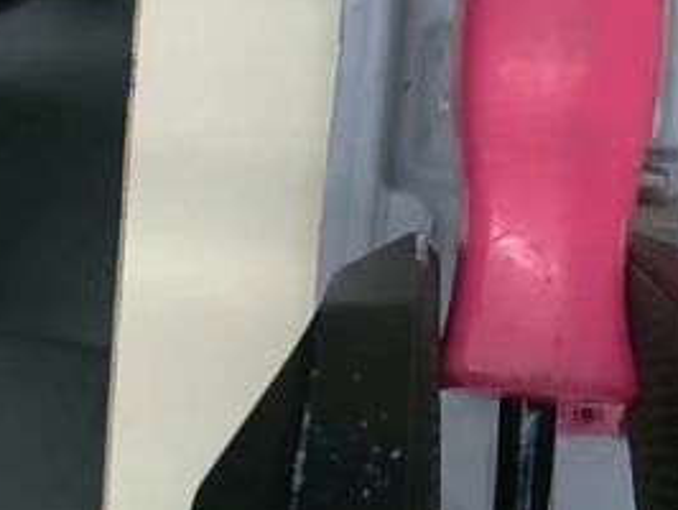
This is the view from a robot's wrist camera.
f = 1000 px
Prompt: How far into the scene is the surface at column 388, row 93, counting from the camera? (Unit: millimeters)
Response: about 167mm

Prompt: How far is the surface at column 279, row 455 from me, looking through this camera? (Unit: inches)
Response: about 2.7in

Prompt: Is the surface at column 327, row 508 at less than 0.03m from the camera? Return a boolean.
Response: false

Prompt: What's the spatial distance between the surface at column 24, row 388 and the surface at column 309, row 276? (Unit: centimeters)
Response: about 16.8cm

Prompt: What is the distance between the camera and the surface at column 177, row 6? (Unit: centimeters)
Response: about 18.7cm

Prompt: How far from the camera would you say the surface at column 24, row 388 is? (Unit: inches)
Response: about 12.6in

